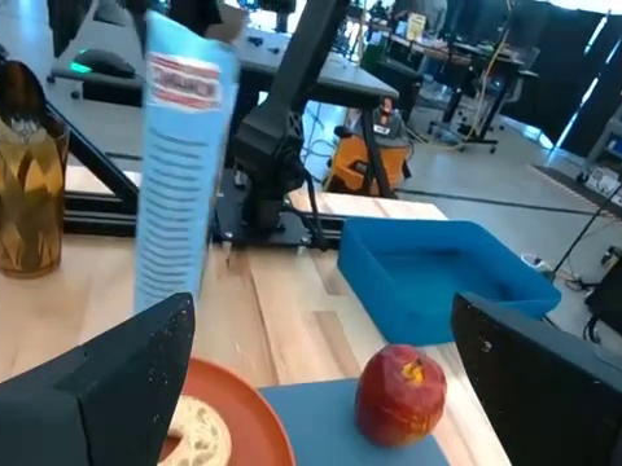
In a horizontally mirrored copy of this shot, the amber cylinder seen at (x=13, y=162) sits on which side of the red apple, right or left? right
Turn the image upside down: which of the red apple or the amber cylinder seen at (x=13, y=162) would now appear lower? the amber cylinder
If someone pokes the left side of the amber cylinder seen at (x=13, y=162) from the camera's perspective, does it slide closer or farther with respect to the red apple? closer
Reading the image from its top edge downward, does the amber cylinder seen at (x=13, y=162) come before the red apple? yes
